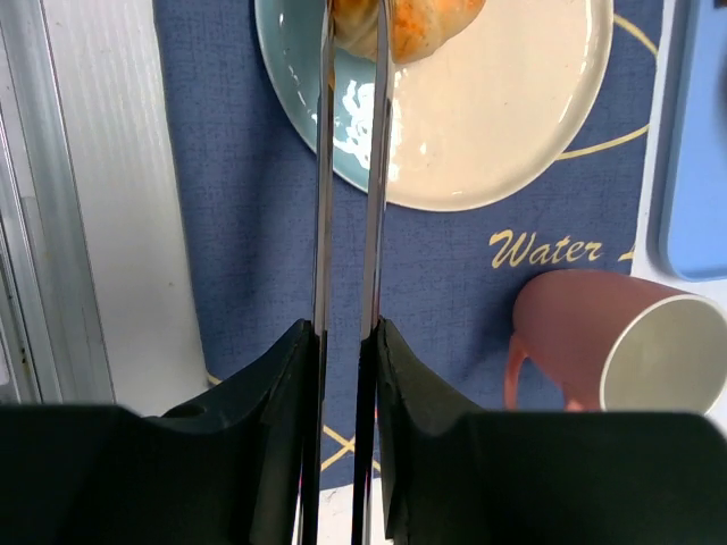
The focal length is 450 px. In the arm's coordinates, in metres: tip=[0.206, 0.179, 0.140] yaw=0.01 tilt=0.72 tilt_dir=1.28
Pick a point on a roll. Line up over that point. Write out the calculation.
Roll: at (415, 23)
Where the gripper would land: (302, 265)
Offset right in the picture ≈ 0.049 m
Offset up in the picture ≈ 0.122 m
Picture right, in the arm's axes = (cos(yaw), sin(yaw)) = (cos(0.01), sin(0.01)) = (1.000, 0.010)
Picture up, in the arm's axes = (-sin(yaw), cos(yaw)) = (-0.010, 1.000)
Move = offset right × picture right + offset up × picture up = 0.049 × (1.000, 0.010) + 0.122 × (-0.010, 1.000) = (0.048, 0.122) m
Target = tip + move = (0.206, 0.179) + (0.048, 0.122) = (0.254, 0.301) m
Distance to move = √(0.048² + 0.122²) = 0.131 m
Already lined up (within 0.02 m)? 0.131 ≥ 0.02, so no
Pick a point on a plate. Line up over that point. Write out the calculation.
Plate: at (500, 125)
Where the gripper would land: (302, 265)
Offset right in the picture ≈ 0.121 m
Offset up in the picture ≈ 0.084 m
Picture right, in the arm's axes = (cos(yaw), sin(yaw)) = (cos(0.01), sin(0.01)) = (1.000, 0.010)
Picture up, in the arm's axes = (-sin(yaw), cos(yaw)) = (-0.010, 1.000)
Move = offset right × picture right + offset up × picture up = 0.121 × (1.000, 0.010) + 0.084 × (-0.010, 1.000) = (0.120, 0.085) m
Target = tip + move = (0.206, 0.179) + (0.120, 0.085) = (0.326, 0.264) m
Distance to move = √(0.120² + 0.085²) = 0.147 m
Already lined up (within 0.02 m)? 0.147 ≥ 0.02, so no
